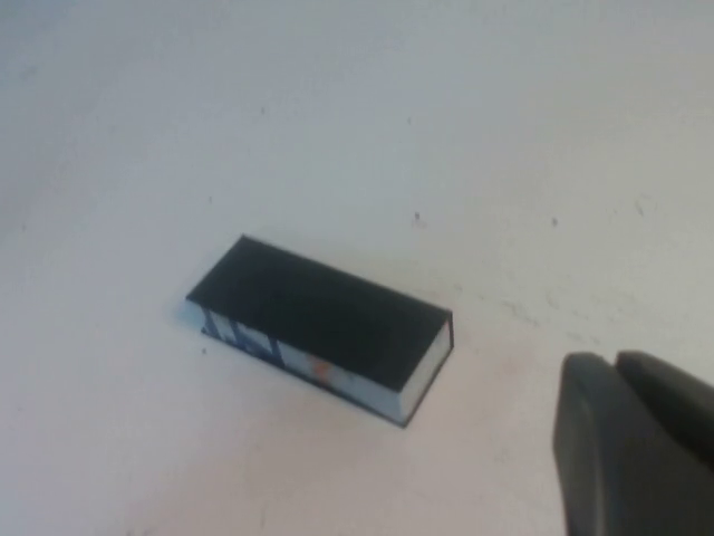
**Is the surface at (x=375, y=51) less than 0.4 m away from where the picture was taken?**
No

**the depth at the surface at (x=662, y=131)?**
0.568 m

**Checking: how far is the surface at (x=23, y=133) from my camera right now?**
0.724 m

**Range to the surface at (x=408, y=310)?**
0.427 m

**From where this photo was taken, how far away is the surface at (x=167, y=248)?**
0.560 m

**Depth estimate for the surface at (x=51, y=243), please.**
0.590 m

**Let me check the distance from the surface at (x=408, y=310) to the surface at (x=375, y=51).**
0.407 m

